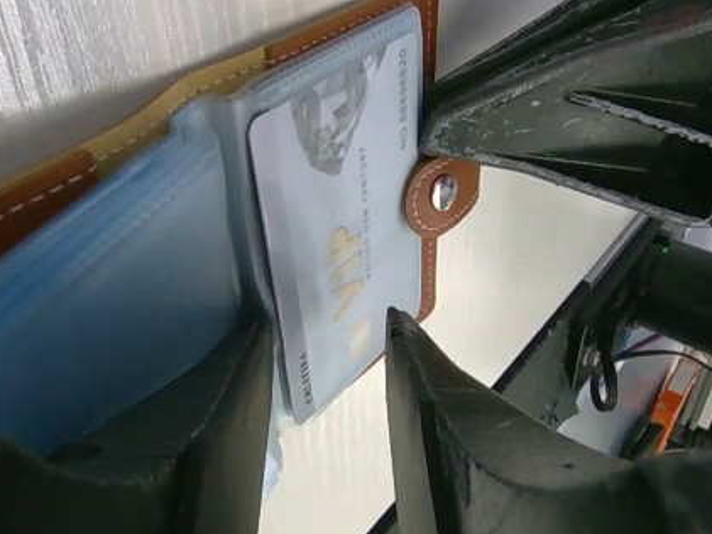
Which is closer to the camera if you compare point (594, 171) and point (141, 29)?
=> Point (141, 29).
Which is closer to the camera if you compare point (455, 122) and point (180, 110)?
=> Point (180, 110).
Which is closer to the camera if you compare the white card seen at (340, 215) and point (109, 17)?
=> Point (109, 17).
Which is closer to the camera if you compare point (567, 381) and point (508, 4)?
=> Point (508, 4).
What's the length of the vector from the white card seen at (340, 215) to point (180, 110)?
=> ~4.9cm.
